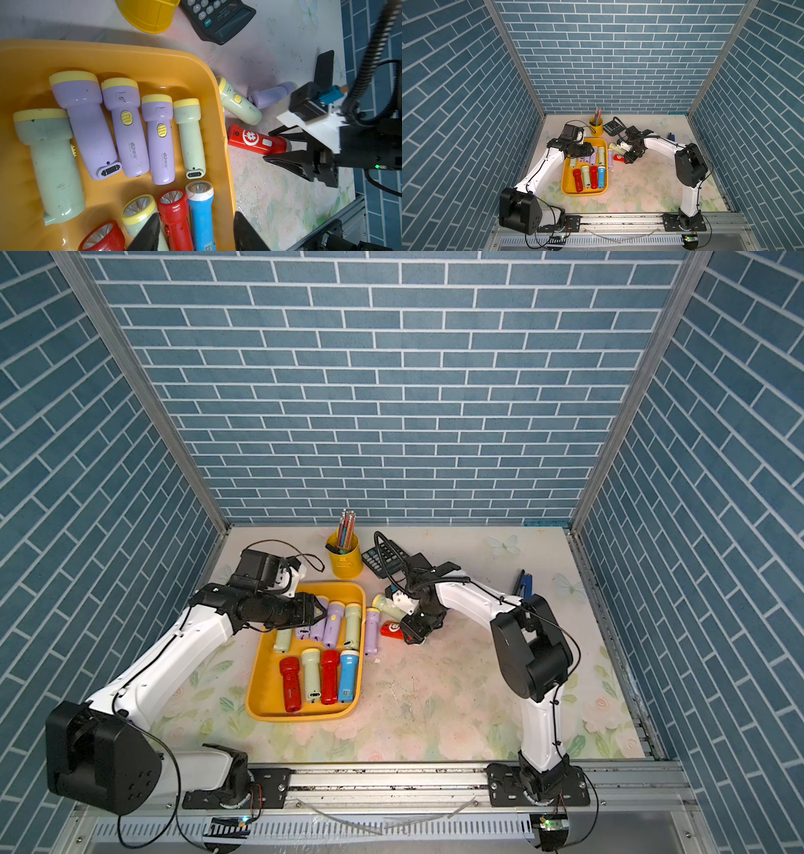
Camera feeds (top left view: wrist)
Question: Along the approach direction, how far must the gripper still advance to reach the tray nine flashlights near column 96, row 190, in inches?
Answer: I'd say 3.2 inches.

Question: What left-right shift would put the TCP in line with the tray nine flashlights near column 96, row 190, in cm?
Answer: About 14.1 centimeters left.

